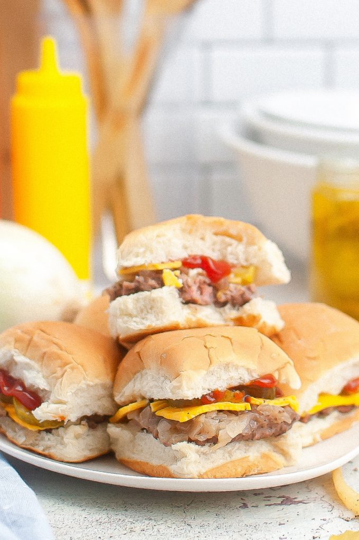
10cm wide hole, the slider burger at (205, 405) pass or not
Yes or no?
yes
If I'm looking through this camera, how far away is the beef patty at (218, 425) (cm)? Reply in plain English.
45.8cm or so.
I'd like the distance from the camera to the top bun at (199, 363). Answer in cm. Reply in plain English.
It's roughly 45.2cm from the lens.
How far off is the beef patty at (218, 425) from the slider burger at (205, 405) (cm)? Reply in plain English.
Around 1.0cm, point to point.
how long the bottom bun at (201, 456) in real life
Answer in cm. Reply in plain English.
Best guess, 7.4cm.
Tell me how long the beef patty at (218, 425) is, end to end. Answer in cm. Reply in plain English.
Looks like 6.6cm.
